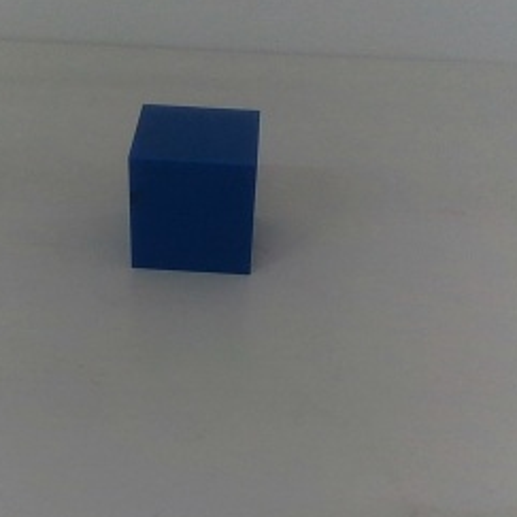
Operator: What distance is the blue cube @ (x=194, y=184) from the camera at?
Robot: Looks like 38.4 centimetres.
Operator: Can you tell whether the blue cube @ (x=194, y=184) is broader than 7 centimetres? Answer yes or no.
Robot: No
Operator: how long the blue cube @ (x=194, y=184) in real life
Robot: It's about 7.2 centimetres long.
